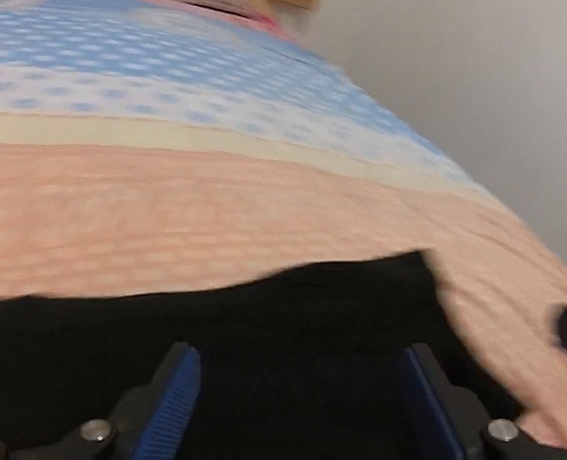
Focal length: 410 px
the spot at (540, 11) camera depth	1.166 m
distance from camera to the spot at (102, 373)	0.181 m
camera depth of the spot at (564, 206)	1.185 m
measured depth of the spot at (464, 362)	0.284 m
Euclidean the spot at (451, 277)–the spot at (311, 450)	0.252 m
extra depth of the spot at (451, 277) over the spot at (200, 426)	0.196 m
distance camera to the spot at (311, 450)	0.190 m
